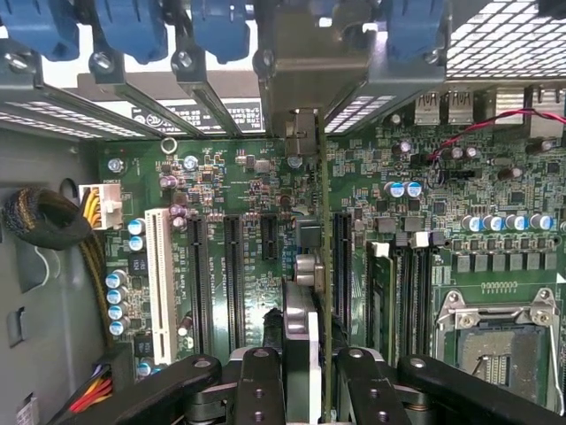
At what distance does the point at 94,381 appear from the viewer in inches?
6.88

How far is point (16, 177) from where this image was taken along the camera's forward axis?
14.1cm

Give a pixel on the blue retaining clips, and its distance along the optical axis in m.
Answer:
(220, 27), 0.074 m

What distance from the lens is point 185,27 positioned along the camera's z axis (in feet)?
0.260

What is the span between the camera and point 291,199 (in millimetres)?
198

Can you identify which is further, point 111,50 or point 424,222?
point 424,222

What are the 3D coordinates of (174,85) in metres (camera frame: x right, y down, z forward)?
(-0.030, -0.036, 0.095)

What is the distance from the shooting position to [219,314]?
0.202 meters

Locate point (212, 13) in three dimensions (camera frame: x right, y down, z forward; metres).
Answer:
(-0.015, -0.043, 0.072)

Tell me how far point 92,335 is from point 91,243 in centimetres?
5.2

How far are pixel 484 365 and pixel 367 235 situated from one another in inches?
4.25

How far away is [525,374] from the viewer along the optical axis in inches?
8.27

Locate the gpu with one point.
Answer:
(311, 291)

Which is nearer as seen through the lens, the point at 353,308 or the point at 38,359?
the point at 38,359

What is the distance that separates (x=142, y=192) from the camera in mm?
194

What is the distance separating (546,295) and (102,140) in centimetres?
27.2

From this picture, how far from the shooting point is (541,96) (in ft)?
0.545

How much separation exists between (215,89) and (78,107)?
0.157 feet

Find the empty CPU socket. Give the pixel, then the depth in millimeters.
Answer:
(496, 332), 207 millimeters

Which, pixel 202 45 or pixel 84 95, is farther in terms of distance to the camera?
pixel 84 95
